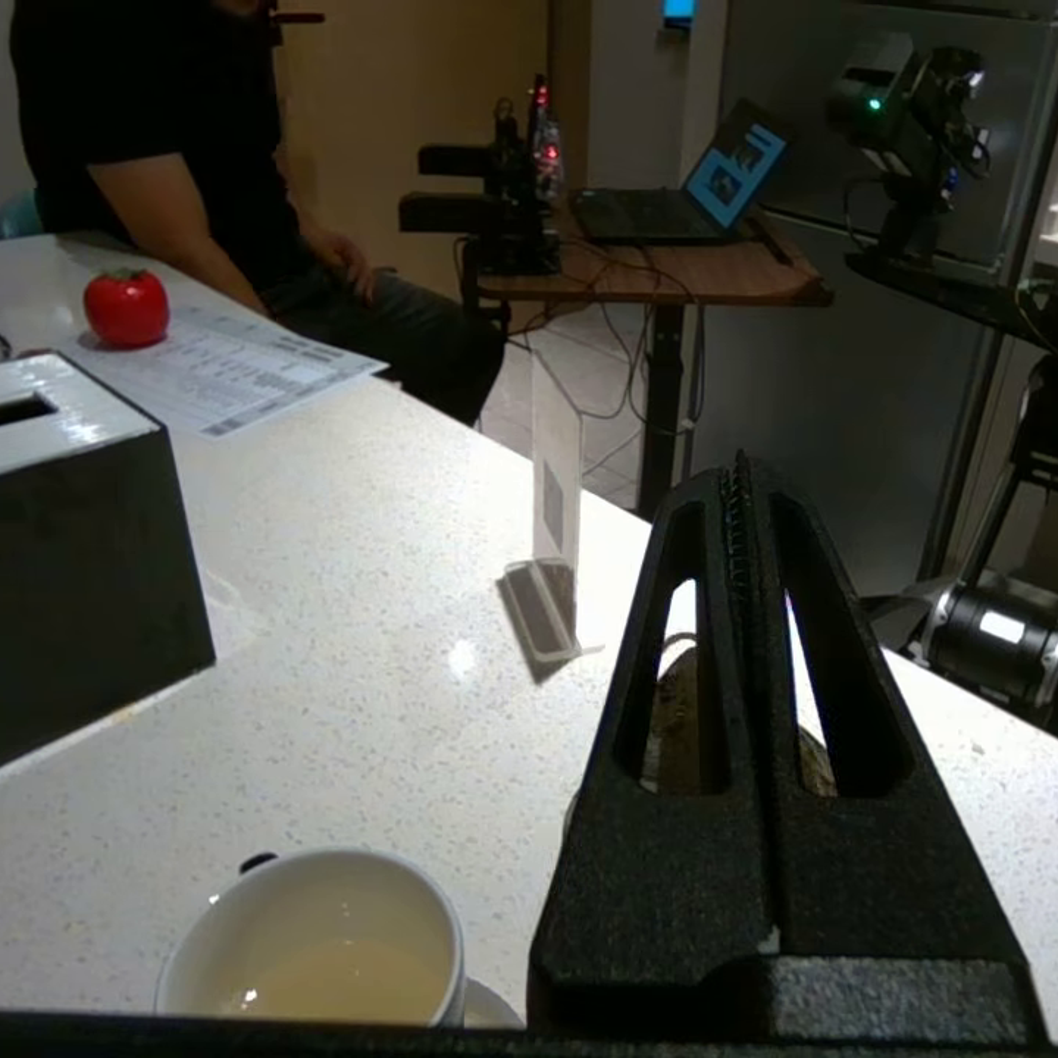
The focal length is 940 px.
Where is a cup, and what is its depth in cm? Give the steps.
Location: (313, 941)
Endpoints: (190, 930), (463, 940)
Apparent size = √((463 − 190)² + (940 − 930)²) = 273 px
Actual size ≈ 8.8 cm
Depth = focal length × actual size ÷ apparent size = 940 × 8.8 ÷ 273 = 30.3 cm
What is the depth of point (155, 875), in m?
0.422
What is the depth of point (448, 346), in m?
1.522
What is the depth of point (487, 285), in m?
1.336
